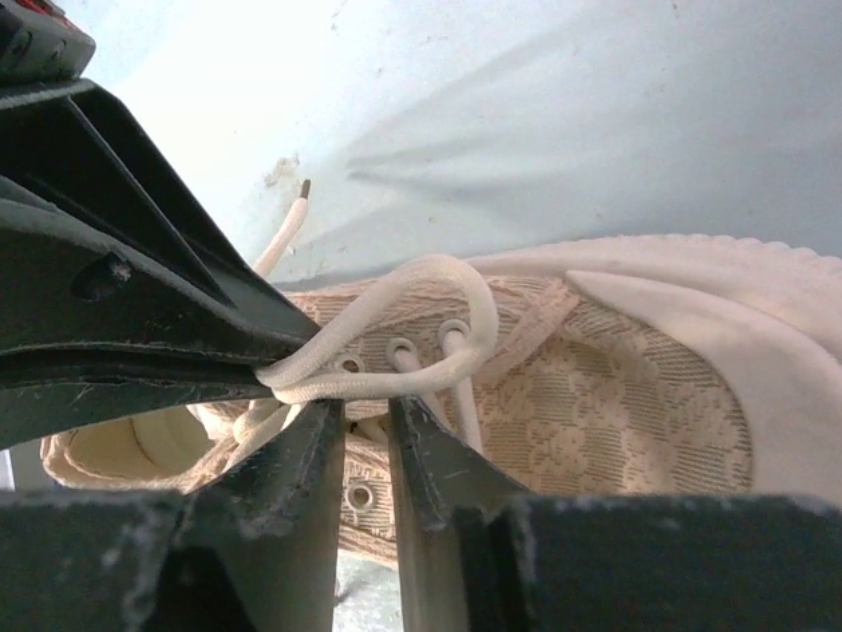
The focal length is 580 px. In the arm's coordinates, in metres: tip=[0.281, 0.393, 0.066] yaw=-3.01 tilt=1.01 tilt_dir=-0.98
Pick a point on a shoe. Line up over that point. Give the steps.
Shoe: at (659, 364)
Spot straight below the gripper: (363, 391)
Error right in the image ≈ 0.068 m
Error up in the image ≈ 0.009 m
Image right, in the arm's axes = (cos(yaw), sin(yaw)) = (cos(-3.01), sin(-3.01)) = (-0.991, -0.131)
Image up, in the arm's axes = (-sin(yaw), cos(yaw)) = (0.131, -0.991)
Move = error right × image right + error up × image up = 0.068 × (-0.991, -0.131) + 0.009 × (0.131, -0.991) = (-0.066, -0.018) m
New position = tip + move = (0.281, 0.393) + (-0.066, -0.018) = (0.215, 0.375) m
Length of the move = √((-0.066)² + (-0.018)²) = 0.068 m
Lined up before the move (within 0.02 m)? 0.068 ≥ 0.02, so no
